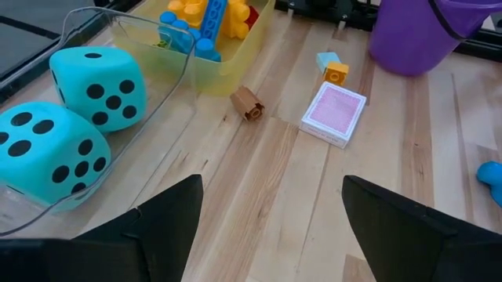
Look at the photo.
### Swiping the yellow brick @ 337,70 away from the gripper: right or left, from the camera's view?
Right

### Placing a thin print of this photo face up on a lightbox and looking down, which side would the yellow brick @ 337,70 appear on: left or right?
Right

